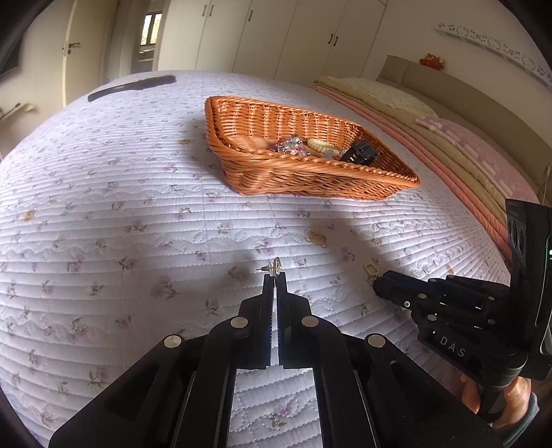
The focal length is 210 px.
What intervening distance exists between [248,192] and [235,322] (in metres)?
0.148

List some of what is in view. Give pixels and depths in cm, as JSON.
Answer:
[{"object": "quilted bed", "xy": [104, 214], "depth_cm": 14.4}]

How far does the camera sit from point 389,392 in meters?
0.041

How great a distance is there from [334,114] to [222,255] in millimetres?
745

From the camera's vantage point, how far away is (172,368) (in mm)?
52

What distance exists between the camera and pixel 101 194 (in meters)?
0.157

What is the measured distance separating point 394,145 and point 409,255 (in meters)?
0.645

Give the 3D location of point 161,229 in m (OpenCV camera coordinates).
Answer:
(-0.091, 0.001, 0.154)

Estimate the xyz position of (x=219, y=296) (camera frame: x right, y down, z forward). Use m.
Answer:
(-0.036, 0.045, 0.131)

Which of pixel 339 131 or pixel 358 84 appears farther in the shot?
pixel 358 84

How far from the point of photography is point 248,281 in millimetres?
144

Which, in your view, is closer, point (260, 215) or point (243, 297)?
point (243, 297)

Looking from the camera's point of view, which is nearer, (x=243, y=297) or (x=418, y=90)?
(x=243, y=297)

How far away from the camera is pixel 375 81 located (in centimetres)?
104.3

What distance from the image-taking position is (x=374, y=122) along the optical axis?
88.9 cm

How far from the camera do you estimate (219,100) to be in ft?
0.814

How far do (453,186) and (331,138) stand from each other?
589 millimetres

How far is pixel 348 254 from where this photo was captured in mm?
192
